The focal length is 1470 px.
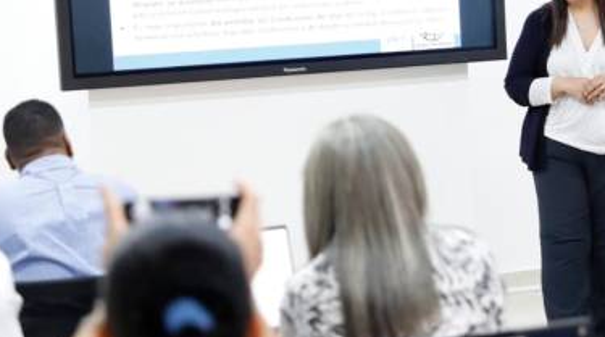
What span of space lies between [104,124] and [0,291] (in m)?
3.56

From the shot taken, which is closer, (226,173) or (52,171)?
(52,171)

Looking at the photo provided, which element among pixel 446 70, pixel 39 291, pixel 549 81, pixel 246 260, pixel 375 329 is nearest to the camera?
pixel 246 260

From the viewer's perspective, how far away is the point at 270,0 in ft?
21.0

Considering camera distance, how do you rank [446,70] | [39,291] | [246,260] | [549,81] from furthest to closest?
[446,70], [549,81], [39,291], [246,260]

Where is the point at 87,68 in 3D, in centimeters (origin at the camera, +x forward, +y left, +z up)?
(625, 91, 42)

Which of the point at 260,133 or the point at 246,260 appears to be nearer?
the point at 246,260

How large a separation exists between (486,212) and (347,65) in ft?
4.29

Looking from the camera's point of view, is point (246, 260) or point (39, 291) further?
point (39, 291)

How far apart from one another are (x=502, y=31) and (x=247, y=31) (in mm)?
1163

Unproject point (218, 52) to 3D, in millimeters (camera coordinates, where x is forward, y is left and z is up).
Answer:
(6384, 363, 503)

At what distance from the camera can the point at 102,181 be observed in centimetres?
392

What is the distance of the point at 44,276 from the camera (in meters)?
3.91

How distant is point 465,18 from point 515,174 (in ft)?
3.72

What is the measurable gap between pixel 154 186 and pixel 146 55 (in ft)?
1.88

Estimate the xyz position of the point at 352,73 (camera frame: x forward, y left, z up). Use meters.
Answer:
(6.60, -0.22, 0.43)

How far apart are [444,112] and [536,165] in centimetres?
102

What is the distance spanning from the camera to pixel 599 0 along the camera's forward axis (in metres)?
5.69

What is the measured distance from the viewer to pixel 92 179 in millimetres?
4068

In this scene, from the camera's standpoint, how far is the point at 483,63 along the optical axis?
728 cm

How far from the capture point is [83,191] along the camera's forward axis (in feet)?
13.2

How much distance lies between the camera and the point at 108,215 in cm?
200

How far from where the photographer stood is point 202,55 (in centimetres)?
637
